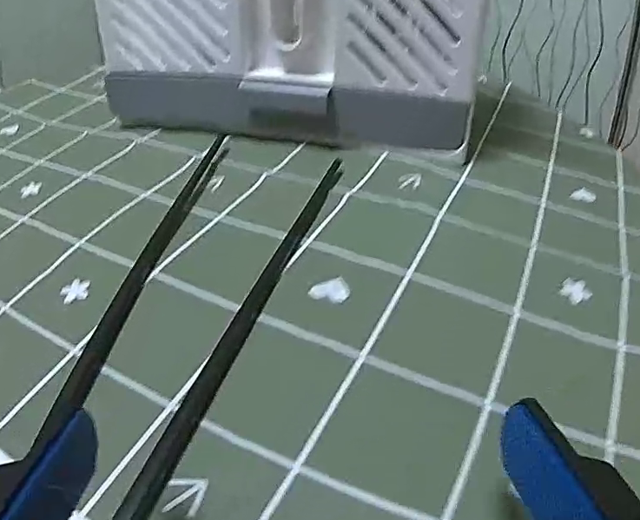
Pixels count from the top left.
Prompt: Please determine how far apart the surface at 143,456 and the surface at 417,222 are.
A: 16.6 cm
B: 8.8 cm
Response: A

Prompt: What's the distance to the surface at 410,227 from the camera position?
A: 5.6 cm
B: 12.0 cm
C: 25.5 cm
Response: C

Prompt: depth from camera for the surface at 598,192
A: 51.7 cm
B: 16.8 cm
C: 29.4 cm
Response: C

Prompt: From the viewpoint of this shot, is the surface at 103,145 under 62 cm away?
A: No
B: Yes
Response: B

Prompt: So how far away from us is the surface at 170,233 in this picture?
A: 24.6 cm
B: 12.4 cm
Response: A

